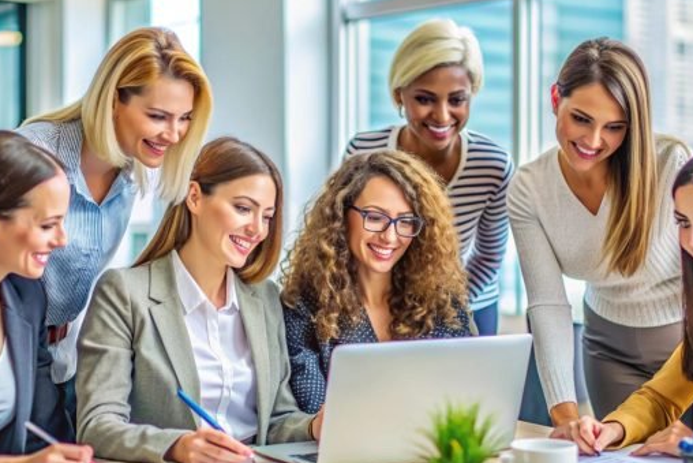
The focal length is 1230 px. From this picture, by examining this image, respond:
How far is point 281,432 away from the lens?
7.48ft

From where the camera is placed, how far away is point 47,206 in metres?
2.02

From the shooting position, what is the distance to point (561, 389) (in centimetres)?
255

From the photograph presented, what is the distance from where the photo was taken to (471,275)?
331cm

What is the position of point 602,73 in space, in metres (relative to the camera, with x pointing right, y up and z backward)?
(0.52, 0.32, -2.50)

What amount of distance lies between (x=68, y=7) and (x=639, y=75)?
3864 mm

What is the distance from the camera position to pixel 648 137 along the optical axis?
254 cm

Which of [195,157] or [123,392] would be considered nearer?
[123,392]

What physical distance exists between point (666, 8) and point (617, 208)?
125cm

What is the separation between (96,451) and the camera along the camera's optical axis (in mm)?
2098

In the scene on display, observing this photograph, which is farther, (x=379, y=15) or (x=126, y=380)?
(x=379, y=15)

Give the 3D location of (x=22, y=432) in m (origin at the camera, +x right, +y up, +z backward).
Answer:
(-0.55, -0.34, -2.09)

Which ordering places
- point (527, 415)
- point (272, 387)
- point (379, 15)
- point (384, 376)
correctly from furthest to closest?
point (379, 15)
point (527, 415)
point (272, 387)
point (384, 376)

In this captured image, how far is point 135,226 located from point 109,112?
3304 millimetres

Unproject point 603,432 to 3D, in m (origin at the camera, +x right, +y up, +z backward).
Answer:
(0.46, -0.36, -2.16)

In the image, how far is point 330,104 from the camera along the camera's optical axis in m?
4.78

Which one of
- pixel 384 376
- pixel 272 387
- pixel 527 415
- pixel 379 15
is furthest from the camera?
pixel 379 15

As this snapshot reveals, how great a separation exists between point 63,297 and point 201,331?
0.48m

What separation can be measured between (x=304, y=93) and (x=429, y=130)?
1754mm

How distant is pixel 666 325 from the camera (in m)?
2.76

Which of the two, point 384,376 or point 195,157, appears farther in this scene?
point 195,157

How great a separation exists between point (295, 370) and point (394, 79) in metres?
0.96

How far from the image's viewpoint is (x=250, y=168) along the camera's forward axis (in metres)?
2.38
